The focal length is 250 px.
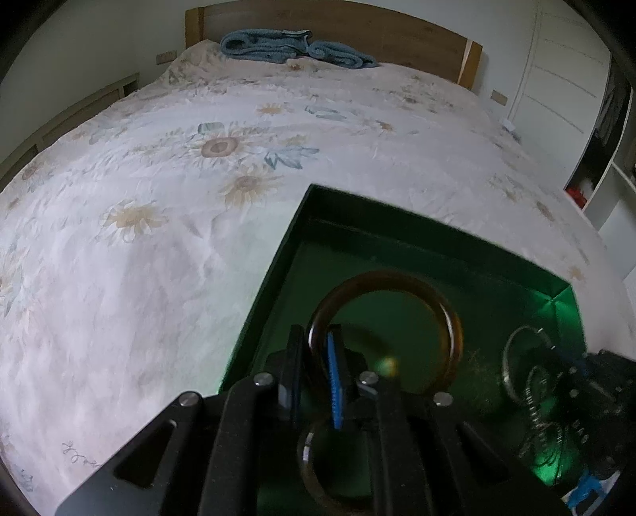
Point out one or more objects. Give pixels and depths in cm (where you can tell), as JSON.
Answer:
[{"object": "wooden headboard", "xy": [397, 28]}, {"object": "amber bangle", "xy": [449, 325]}, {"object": "floral bedspread", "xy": [158, 198], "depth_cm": 20.1}]

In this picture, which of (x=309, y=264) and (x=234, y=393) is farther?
(x=309, y=264)

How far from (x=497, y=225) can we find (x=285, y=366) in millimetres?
290

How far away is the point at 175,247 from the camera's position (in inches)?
6.53

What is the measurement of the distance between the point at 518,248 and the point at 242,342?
300 mm

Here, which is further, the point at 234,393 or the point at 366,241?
the point at 366,241

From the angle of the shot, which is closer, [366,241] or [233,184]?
[366,241]

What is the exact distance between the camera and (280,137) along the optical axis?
0.300m

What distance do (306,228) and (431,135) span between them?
1.353ft

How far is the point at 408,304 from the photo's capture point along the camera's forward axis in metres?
0.155

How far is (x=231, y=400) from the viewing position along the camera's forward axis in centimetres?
6.2

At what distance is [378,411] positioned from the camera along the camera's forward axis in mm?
59

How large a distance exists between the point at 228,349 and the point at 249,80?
2.902 feet

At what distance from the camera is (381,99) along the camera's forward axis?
0.565 m

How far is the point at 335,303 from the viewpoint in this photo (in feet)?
0.385

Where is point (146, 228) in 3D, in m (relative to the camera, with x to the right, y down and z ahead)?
(-0.148, -0.034, 0.175)

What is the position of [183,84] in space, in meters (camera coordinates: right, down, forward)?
(-0.537, -0.749, 0.678)

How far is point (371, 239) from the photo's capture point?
0.189 meters
